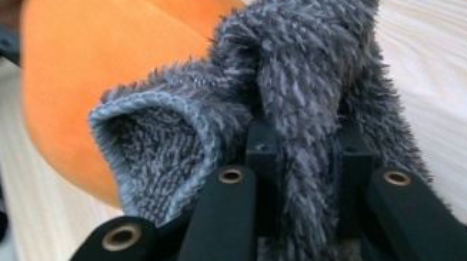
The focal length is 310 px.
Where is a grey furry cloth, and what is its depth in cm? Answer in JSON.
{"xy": [293, 66], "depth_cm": 7.8}
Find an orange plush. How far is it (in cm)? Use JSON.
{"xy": [122, 14], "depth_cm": 12.3}
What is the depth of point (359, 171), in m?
0.072
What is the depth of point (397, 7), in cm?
21.7
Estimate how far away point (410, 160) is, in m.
0.097
